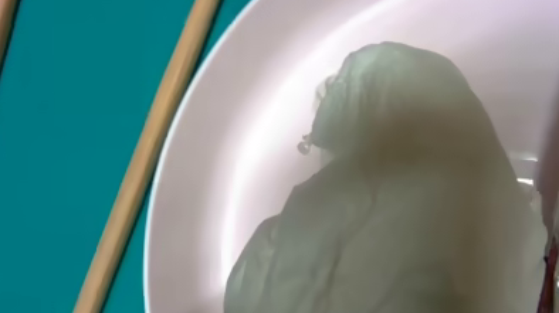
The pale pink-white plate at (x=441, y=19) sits 4.3 in from the camera.
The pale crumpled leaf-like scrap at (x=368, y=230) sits 4.4 in from the camera.
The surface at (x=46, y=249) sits 6.4 in from the camera.
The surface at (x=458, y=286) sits 4.1 in from the camera.
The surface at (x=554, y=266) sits 3.6 in from the camera.
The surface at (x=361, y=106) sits 4.6 in from the camera.
